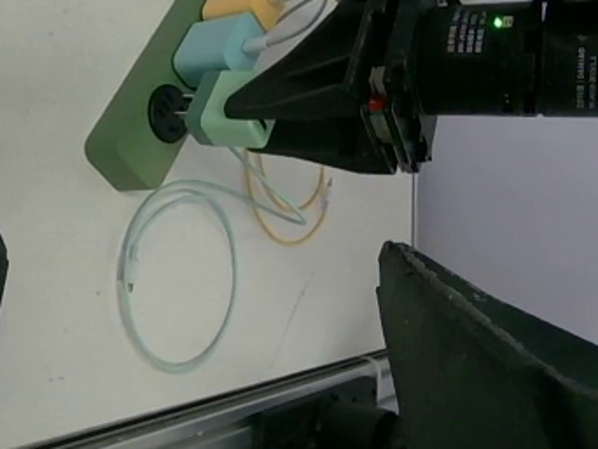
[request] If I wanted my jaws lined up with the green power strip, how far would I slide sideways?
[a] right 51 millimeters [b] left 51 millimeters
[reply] b
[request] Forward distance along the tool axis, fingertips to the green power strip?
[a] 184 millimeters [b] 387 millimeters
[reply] a
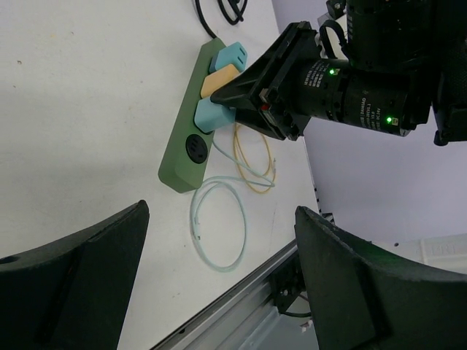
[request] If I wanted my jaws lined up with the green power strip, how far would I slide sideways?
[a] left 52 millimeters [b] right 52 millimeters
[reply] a
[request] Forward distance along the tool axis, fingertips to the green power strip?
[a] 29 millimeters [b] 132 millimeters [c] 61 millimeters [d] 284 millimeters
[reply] b
